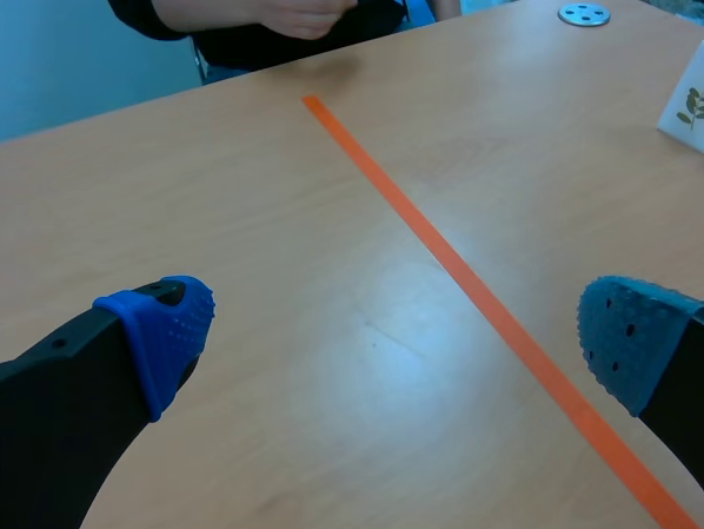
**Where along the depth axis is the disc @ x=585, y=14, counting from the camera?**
From the viewpoint of this photo, the disc @ x=585, y=14 is 72.0 centimetres away.

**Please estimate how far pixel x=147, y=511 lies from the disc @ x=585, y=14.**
The direct distance between pixel x=147, y=511 and the disc @ x=585, y=14 works out to 85.5 centimetres.

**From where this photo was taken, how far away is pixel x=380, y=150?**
Pixel x=380, y=150 lies at roughly 51.5 centimetres from the camera.

